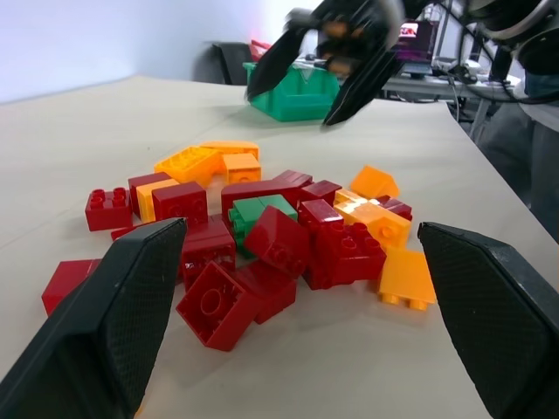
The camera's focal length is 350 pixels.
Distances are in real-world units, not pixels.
distance from the point at 312,319 to the point at 362,212	8.6 cm
distance between the point at 486,298 and the point at 162,231	7.6 cm
deeper object, the point at 486,298 vs the point at 365,181	the point at 365,181
